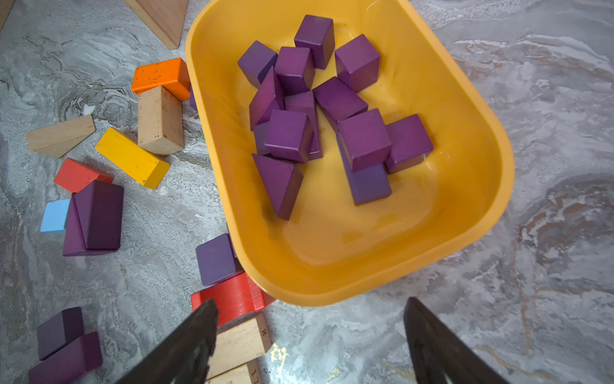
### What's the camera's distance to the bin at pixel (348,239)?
177 mm

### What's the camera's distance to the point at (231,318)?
173 mm

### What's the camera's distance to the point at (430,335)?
75 mm

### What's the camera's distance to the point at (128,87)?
281 mm

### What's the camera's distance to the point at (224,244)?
170 mm

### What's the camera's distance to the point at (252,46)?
210 mm

